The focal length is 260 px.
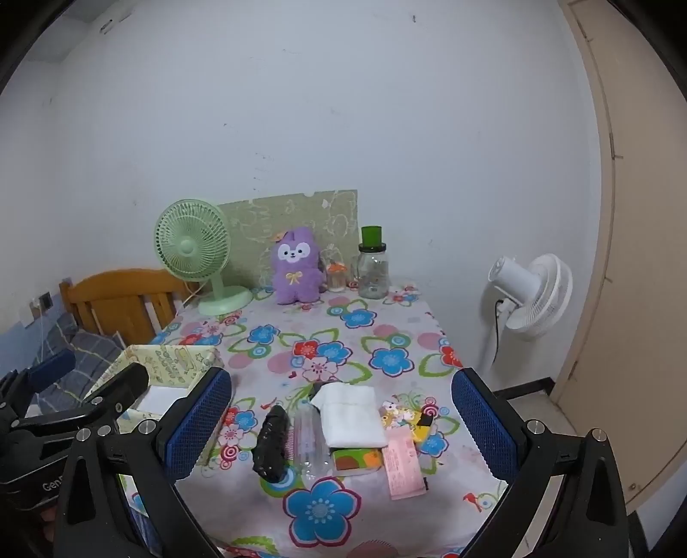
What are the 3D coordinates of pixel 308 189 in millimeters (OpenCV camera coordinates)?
(-92, -297, 710)

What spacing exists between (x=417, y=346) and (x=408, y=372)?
8.1 cm

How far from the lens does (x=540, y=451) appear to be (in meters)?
0.05

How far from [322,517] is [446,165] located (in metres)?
0.85

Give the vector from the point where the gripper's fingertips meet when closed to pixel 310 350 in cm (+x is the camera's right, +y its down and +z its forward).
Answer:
(-6.0, 7.2, 37.2)

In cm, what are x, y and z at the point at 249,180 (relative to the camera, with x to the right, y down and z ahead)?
(-27.0, -33.2, 69.2)

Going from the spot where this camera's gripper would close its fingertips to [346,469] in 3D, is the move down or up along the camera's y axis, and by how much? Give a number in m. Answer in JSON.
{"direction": "down", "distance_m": 0.162}

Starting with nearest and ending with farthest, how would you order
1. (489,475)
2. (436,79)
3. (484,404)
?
(484,404), (489,475), (436,79)

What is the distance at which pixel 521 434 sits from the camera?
2.30 inches

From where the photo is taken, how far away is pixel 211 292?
2.416 ft

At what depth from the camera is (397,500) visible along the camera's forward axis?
21.8 centimetres

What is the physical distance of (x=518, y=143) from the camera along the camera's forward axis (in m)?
0.62

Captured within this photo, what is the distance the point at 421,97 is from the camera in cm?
58.9

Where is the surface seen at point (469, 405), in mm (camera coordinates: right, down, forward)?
(51, 44, 90)

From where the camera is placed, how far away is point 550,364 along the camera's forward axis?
39.42 inches

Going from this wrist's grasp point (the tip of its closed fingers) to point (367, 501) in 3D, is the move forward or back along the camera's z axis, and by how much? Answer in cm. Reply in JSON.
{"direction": "forward", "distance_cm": 9.2}

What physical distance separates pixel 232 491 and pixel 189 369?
7.76 inches

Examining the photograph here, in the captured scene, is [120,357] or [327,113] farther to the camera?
[327,113]

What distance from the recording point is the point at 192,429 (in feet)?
0.23

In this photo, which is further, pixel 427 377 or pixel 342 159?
pixel 342 159

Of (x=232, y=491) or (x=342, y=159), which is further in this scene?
(x=342, y=159)

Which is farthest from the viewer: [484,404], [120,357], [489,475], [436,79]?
[436,79]

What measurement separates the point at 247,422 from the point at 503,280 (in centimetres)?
70.4

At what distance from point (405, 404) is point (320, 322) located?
30.0 centimetres

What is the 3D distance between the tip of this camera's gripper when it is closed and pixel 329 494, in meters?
0.21

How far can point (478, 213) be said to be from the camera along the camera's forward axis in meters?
0.73

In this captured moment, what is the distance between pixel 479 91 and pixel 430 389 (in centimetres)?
85.8
